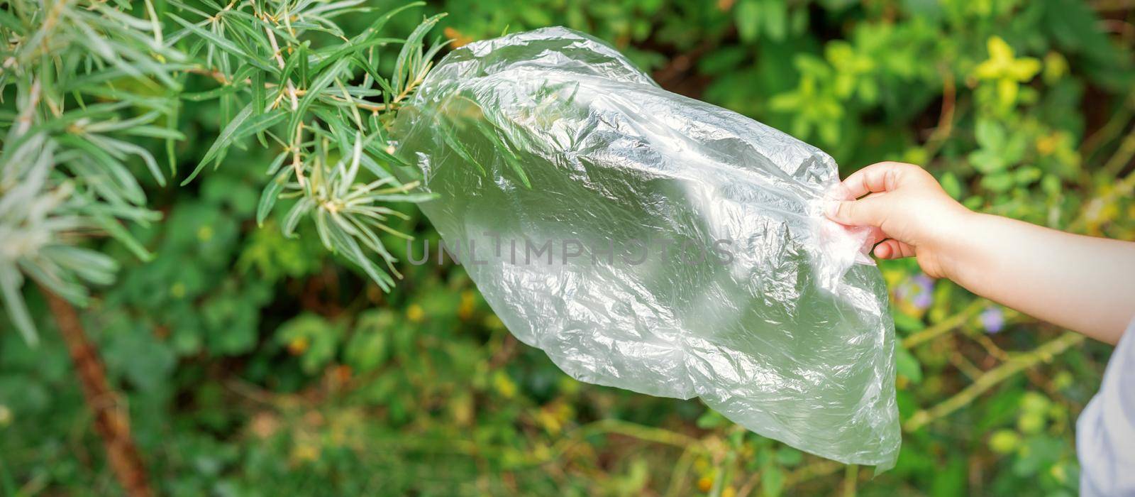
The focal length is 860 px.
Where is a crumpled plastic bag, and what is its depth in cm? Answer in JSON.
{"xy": [694, 221], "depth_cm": 54.5}
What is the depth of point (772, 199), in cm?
53.7
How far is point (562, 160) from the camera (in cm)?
54.5
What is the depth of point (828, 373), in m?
0.538
